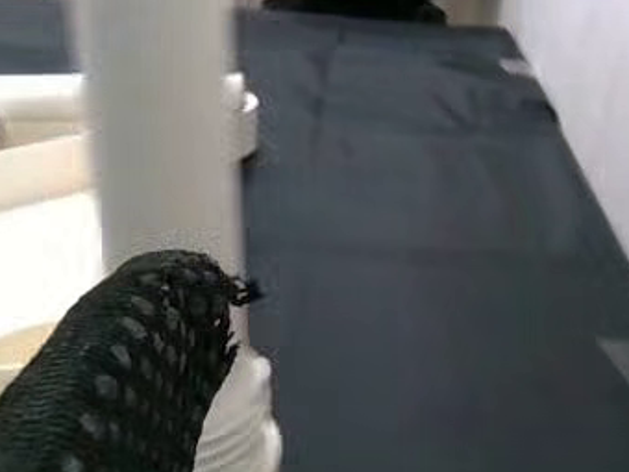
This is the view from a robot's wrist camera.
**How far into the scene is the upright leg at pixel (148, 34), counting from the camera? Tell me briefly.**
0.161 m.

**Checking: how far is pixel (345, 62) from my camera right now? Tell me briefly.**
It's about 0.749 m away.

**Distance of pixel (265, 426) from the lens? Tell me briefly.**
Estimated at 0.244 m.

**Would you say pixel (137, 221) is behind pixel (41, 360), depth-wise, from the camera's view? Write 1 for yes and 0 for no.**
1

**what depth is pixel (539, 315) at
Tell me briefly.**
The depth is 0.384 m.

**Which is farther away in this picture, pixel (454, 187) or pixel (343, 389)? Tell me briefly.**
My answer is pixel (454, 187).

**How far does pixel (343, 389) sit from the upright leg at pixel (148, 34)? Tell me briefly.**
About 0.207 m apart.

